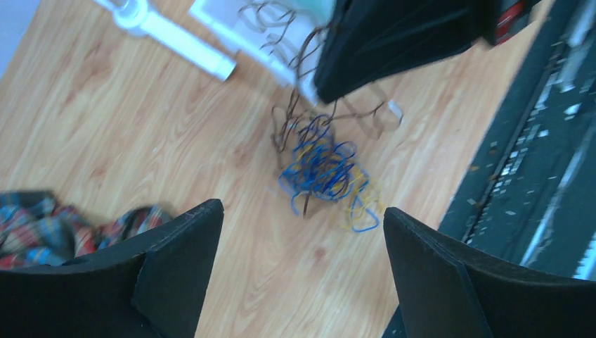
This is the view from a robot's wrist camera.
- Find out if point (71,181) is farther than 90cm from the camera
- Nope.
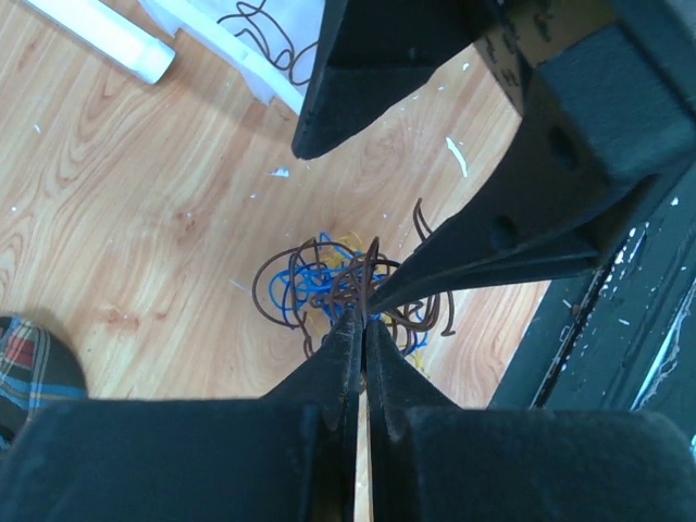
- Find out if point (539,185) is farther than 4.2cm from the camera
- Yep.
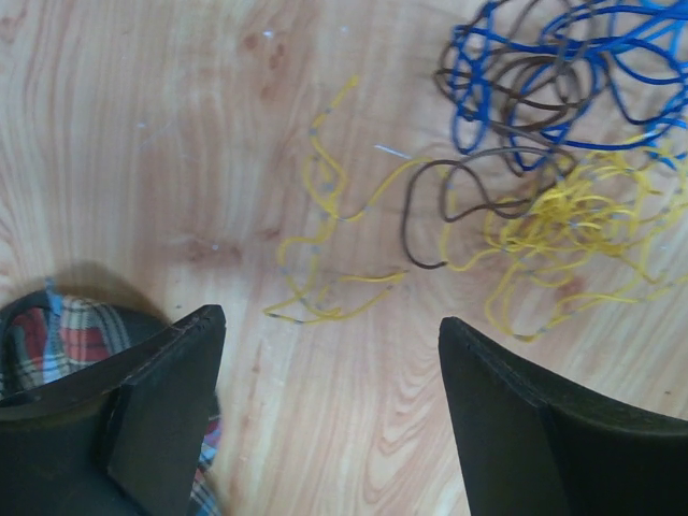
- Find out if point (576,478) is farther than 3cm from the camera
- Yep.
